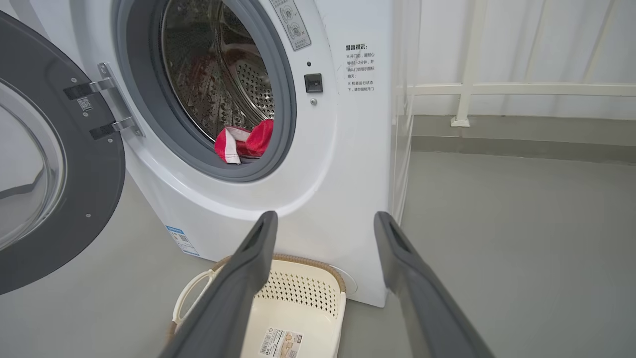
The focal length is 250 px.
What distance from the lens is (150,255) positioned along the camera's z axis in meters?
0.744

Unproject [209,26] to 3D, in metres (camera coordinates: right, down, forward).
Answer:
(-0.253, -0.356, 0.561)

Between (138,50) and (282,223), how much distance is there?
38.8 cm

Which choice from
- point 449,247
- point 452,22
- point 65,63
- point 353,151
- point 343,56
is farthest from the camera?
point 452,22

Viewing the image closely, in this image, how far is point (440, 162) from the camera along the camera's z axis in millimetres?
909

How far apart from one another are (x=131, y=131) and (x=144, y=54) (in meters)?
0.160

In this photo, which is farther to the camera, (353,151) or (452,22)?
(452,22)

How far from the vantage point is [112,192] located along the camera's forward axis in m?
0.471

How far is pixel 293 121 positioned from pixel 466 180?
0.705 metres

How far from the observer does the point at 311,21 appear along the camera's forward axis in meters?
0.260

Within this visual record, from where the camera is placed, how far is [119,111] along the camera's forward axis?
1.484ft

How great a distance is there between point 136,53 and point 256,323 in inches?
22.18

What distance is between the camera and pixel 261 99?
694 mm

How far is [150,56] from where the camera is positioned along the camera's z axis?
42.7 centimetres

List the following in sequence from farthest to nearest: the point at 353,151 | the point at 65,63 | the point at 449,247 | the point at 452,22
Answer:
the point at 452,22 > the point at 449,247 > the point at 65,63 > the point at 353,151

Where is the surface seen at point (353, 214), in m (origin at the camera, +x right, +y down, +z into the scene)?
(0.054, 0.055, 0.371)

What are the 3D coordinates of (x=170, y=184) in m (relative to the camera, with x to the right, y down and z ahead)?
(-0.318, 0.014, 0.521)

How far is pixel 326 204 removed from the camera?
38.1cm

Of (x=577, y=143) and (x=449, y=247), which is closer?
(x=449, y=247)

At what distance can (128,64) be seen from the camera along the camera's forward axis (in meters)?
0.401

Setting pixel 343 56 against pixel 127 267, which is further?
pixel 127 267

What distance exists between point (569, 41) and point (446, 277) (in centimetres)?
91.1

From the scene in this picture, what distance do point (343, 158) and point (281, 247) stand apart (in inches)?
10.30
